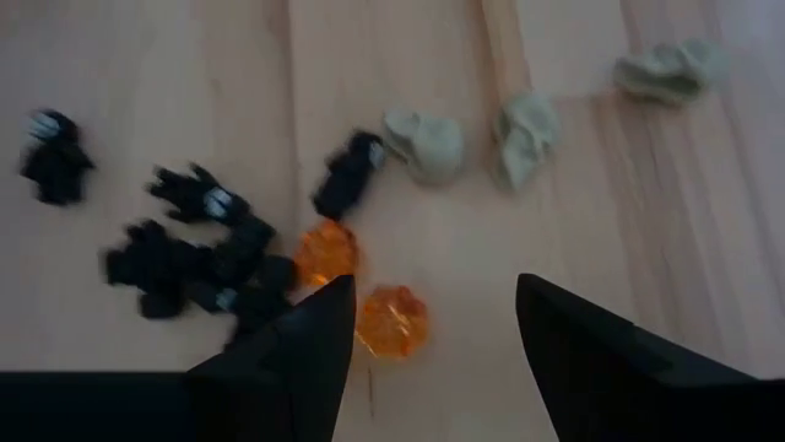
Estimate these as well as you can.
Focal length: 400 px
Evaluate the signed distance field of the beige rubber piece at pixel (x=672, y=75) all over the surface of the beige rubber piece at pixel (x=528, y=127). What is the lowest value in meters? 0.033
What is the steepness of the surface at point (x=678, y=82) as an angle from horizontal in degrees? 71
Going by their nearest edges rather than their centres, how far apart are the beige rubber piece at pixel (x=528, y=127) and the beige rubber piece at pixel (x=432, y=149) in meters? 0.012
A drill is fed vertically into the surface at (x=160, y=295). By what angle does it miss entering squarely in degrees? 14
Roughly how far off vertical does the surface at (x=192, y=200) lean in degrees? 81
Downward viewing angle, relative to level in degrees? 76
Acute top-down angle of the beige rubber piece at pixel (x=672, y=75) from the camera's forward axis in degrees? 82
